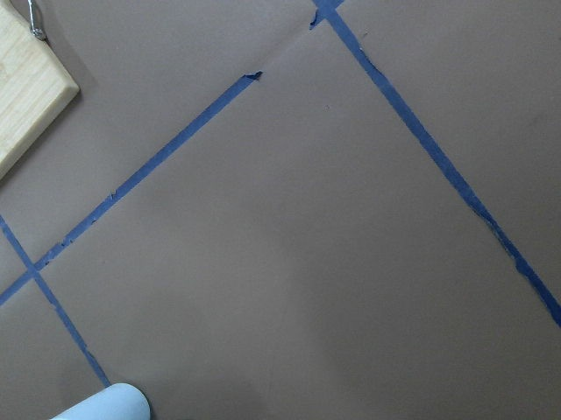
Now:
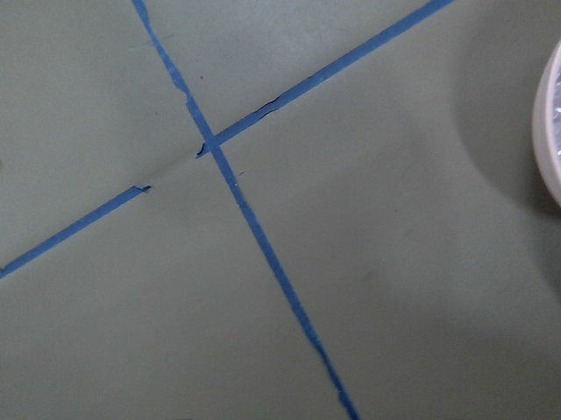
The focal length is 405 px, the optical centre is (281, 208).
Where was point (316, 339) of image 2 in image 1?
[478, 204]
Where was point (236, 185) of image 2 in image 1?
[360, 48]
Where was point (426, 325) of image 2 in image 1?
out of view
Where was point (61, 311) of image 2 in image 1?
[182, 228]
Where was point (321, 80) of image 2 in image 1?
out of view
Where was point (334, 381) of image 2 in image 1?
[506, 248]
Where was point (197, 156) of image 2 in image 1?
[311, 26]
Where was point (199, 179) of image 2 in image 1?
[316, 52]
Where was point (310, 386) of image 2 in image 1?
[478, 259]
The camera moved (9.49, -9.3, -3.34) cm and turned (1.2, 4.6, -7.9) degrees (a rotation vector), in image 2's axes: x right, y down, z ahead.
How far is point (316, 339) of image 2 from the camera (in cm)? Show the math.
Match in image 1: (478, 204)
Lens distortion: small
With the camera's turn undone = (478, 204) rotated by (-1.2, -4.6, 7.9) degrees = (438, 236)
Parallax in x = 438 − 316 = 122 px
Pixels from centre = 438 − 281 = 157 px
Depth = (focal length × move right − pixels from centre × move ahead) / parallax = (405 × 9.49 − 157 × (-3.34)) / 122 = (3843.45 − (-524.38)) / 122 = 4367.83 / 122 = 35.8 cm
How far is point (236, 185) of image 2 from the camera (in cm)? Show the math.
Match in image 1: (360, 48)
Lens distortion: small
With the camera's turn undone = (360, 48) rotated by (-1.2, -4.6, 7.9) degrees = (346, 70)
Parallax in y = 70 − 185 = -115 px
Pixels from centre = 70 − 208 = -138 px
Depth = (focal length × move down − pixels from centre × move ahead) / parallax = (405 × (-9.3) − (-138) × (-3.34)) / (-115) = (-3766.5 − 460.92) / (-115) = -4227.42 / (-115) = 36.8 cm
